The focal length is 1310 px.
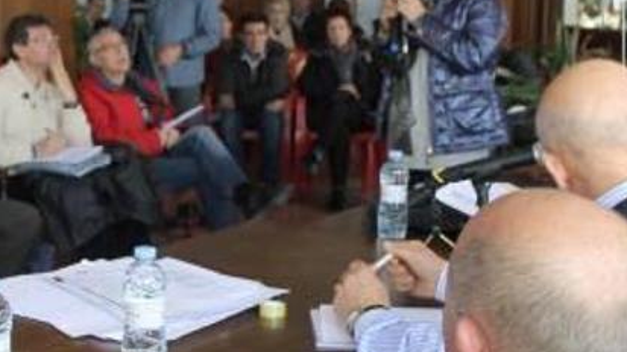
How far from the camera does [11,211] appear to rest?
471cm

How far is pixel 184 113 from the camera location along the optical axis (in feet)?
22.1

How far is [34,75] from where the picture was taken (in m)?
5.31

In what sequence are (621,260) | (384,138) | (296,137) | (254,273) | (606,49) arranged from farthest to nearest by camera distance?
(606,49)
(296,137)
(384,138)
(254,273)
(621,260)

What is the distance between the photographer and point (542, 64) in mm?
9164

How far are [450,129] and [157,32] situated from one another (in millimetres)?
2564

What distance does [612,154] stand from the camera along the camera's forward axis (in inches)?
85.5

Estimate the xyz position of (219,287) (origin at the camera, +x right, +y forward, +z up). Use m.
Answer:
(-0.18, 2.52, -0.22)

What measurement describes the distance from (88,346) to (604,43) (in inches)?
406

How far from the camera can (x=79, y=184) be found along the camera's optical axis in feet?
16.6

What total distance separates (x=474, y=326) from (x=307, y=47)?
8117 mm

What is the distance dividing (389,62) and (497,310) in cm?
355

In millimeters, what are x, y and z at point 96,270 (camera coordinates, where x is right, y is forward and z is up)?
(-433, 2586, -189)

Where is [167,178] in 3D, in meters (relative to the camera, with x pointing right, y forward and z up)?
(-0.66, 5.87, -0.01)

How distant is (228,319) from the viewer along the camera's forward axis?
236cm

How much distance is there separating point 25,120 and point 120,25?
5.85 ft

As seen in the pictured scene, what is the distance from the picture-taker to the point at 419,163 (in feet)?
15.3

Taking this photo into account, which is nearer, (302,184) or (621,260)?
(621,260)

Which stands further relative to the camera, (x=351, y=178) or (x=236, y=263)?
(x=351, y=178)

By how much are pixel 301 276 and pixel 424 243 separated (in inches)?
13.7

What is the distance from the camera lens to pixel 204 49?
6898mm

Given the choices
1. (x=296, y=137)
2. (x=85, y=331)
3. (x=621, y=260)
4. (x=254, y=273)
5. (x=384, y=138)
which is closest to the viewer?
(x=621, y=260)
